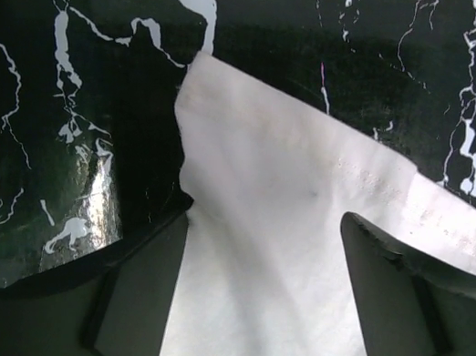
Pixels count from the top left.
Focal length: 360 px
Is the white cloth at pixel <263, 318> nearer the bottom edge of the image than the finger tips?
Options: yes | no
yes
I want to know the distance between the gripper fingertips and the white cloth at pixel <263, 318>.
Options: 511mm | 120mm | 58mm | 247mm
58mm
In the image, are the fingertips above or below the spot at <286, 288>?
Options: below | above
above
